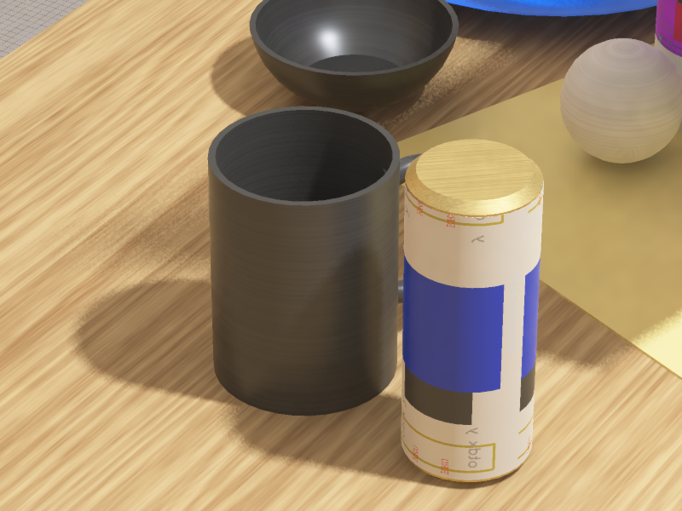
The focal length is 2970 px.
Looking at this photo, what's the depth of the can near (x=470, y=309) (m)?
Approx. 1.14 m
How do point (x=127, y=337) and the bowl near (x=354, y=48) compare, which is closer to the camera?
Point (x=127, y=337)
depth from camera for point (x=545, y=227)
Use m.
Approx. 1.35 m
Please compute the straight-line distance between point (x=127, y=337) and the ball near (x=621, y=100). Use m.
Approx. 0.26 m
Which lies at the greater depth: the mug near (x=305, y=259) or point (x=594, y=64)?
Point (x=594, y=64)
What's the camera's distance to the ball near (x=621, y=100) (m)?
Approx. 1.36 m
